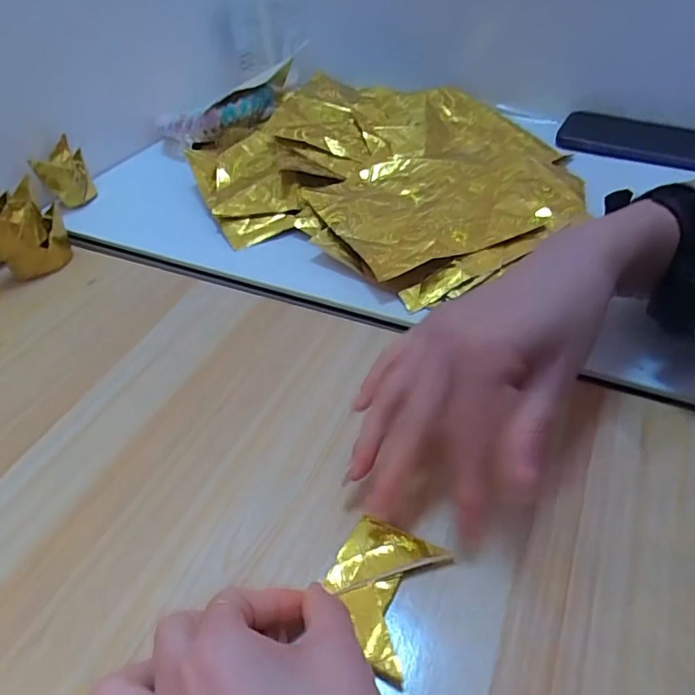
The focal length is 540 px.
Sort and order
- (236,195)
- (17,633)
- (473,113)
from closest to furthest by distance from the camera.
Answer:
(17,633), (236,195), (473,113)

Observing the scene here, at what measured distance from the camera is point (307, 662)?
18.2 centimetres

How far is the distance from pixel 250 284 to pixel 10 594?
23.9cm

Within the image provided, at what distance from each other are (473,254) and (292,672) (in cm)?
29.2

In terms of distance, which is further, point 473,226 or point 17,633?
point 473,226

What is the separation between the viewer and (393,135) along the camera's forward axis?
19.69 inches

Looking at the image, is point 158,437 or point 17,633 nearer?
point 17,633

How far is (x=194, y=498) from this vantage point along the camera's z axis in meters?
0.281

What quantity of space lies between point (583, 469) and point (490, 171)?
0.268 metres

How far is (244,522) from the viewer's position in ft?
0.882

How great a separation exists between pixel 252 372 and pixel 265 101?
342 millimetres

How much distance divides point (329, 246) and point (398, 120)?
182 mm

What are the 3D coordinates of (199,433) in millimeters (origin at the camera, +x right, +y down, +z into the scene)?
(-86, 50, 313)

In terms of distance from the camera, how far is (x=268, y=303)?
1.294ft

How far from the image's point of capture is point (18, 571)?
256 millimetres

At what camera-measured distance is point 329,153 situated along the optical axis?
19.34 inches

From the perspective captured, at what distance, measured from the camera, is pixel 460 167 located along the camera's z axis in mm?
446

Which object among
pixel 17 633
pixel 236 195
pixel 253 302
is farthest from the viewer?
pixel 236 195

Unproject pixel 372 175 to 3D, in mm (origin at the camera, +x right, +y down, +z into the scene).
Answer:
(22, -148, 466)

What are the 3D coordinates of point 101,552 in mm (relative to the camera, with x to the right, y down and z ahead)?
(-120, 100, 263)

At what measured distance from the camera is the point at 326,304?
15.02 inches

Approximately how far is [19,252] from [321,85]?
1.065ft

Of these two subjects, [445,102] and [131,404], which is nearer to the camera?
[131,404]
